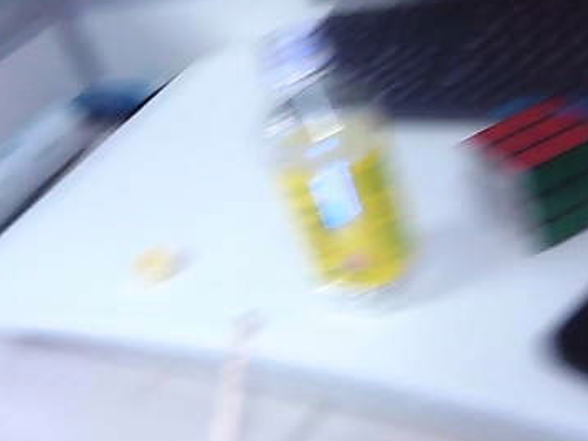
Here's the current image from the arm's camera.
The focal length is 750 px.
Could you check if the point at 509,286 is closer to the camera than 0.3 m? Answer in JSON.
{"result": false}
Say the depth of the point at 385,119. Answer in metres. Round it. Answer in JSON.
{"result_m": 0.63}
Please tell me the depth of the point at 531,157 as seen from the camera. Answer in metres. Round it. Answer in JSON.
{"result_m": 0.43}
